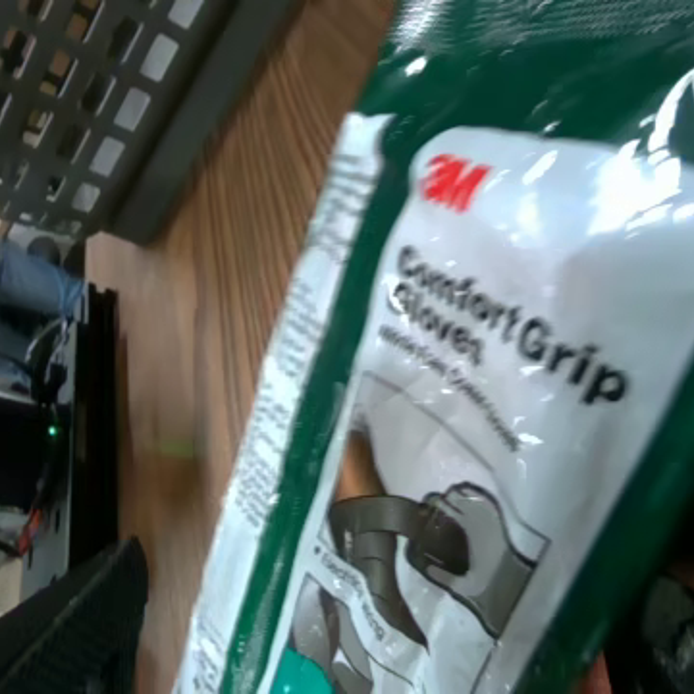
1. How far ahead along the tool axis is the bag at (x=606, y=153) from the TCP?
2.1 centimetres
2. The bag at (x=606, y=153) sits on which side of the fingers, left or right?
right
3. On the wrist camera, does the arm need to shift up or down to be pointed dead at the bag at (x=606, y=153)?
up
